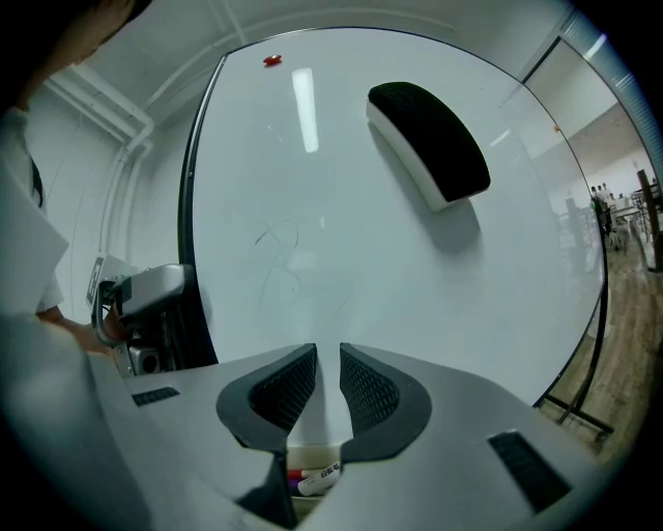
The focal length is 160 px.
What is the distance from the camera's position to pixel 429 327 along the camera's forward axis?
12.3 cm
